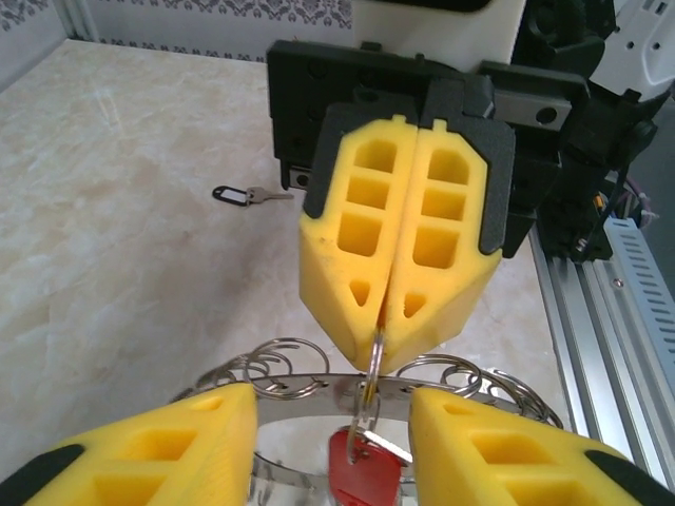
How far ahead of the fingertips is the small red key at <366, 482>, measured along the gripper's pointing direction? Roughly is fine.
1 cm

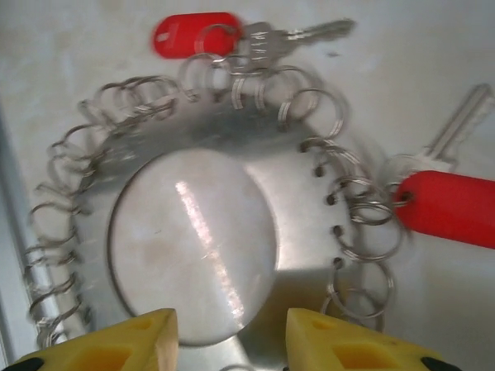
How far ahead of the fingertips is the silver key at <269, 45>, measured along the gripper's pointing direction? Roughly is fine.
9 cm

